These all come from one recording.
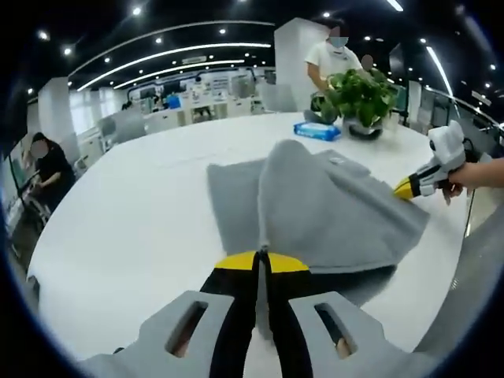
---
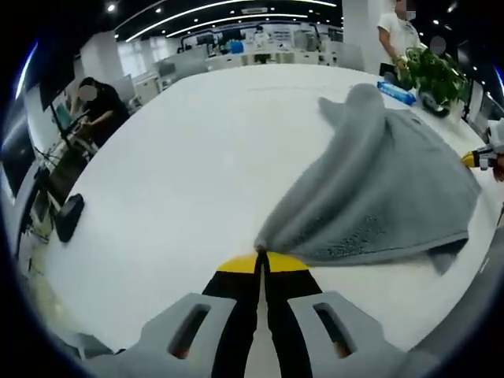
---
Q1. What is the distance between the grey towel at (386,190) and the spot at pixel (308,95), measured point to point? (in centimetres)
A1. Roughly 32.0cm.

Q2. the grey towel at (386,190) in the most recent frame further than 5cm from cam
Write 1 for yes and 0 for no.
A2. 1

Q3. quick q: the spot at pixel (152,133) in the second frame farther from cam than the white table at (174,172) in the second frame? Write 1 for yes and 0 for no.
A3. 1

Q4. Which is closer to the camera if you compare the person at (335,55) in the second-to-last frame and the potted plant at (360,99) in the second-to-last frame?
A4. The potted plant.

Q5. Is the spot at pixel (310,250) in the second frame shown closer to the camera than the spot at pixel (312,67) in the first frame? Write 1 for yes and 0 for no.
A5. 1

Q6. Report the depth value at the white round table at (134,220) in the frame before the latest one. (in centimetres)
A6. Roughly 23.4cm.

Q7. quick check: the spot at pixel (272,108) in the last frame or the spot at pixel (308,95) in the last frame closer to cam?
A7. The spot at pixel (272,108) in the last frame.

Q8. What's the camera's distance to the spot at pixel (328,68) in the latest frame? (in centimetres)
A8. Roughly 73.9cm.

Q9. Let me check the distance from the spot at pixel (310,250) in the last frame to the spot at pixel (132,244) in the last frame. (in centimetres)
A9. Roughly 17.6cm.

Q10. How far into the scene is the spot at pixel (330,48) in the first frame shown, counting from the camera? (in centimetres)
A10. Roughly 114.5cm.

